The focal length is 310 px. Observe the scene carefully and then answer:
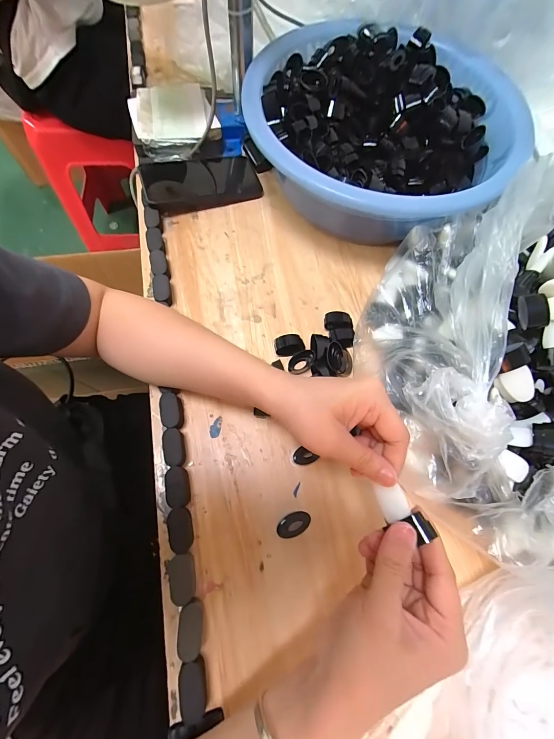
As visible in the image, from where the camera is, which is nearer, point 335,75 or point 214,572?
point 214,572

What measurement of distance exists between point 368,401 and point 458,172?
41.9cm

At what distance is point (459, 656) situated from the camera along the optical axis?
0.18 m

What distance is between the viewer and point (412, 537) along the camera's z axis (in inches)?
7.59

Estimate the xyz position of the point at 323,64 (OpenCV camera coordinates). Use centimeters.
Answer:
(6.8, -44.6, 45.0)

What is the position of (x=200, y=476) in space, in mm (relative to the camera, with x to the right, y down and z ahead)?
(-77, 107, 309)

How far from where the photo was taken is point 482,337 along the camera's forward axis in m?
0.25

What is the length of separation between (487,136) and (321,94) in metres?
0.24

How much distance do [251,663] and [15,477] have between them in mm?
240

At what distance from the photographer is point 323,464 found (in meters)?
0.32

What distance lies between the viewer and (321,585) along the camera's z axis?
0.900 feet

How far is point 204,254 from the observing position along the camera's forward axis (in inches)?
16.25

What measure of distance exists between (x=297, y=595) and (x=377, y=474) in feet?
0.48

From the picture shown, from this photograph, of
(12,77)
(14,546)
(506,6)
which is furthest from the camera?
(12,77)

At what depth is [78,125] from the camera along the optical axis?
0.72 meters

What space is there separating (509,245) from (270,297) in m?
0.25

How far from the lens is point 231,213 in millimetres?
445

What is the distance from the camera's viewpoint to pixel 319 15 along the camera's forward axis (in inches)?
17.96

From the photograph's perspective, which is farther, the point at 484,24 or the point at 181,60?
the point at 181,60

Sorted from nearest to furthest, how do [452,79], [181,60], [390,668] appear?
1. [390,668]
2. [452,79]
3. [181,60]

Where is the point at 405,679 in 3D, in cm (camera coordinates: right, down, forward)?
(7.1, 17.3, 17.1)

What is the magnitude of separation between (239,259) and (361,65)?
0.34 metres

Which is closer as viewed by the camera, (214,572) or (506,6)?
(214,572)
